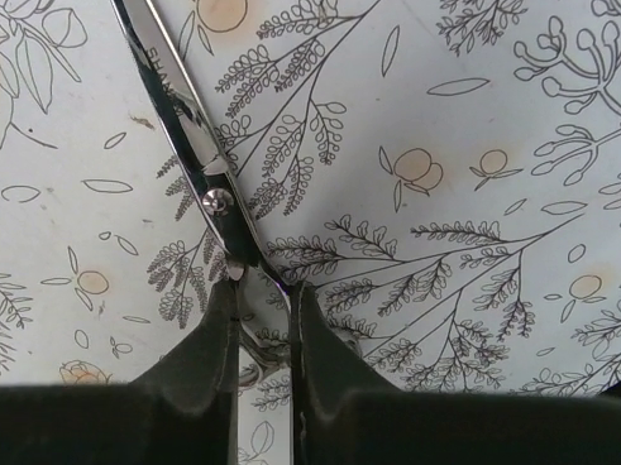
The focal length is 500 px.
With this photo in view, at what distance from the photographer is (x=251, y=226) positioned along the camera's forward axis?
13.7cm

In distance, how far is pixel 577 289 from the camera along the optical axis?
15.4 centimetres

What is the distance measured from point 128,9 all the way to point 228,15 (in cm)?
2.2

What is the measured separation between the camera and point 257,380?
172 millimetres

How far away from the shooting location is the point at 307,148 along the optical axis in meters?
0.126

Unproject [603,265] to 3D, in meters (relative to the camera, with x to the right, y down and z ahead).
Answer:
(0.085, 0.010, 0.150)

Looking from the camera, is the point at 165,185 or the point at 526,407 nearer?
the point at 526,407

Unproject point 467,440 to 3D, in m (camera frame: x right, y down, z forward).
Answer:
(0.010, 0.014, 0.033)

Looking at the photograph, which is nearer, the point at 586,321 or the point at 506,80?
the point at 506,80

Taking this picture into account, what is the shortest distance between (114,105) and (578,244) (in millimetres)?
131

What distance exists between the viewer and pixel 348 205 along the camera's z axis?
0.444 feet

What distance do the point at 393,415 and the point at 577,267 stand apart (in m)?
0.135

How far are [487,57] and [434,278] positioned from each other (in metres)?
0.064

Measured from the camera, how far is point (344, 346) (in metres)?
0.097

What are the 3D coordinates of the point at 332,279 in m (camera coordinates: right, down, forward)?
(0.006, 0.014, 0.149)

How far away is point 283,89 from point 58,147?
0.059 m

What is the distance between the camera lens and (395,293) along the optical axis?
0.153 meters

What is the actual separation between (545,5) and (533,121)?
0.026 metres

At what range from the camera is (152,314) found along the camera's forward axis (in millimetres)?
154

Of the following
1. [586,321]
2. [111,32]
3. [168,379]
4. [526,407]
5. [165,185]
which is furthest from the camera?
[586,321]

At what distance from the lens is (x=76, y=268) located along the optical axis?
143 millimetres

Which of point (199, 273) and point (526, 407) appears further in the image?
point (199, 273)

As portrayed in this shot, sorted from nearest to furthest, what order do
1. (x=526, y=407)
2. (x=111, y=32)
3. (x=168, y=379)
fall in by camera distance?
1. (x=526, y=407)
2. (x=168, y=379)
3. (x=111, y=32)
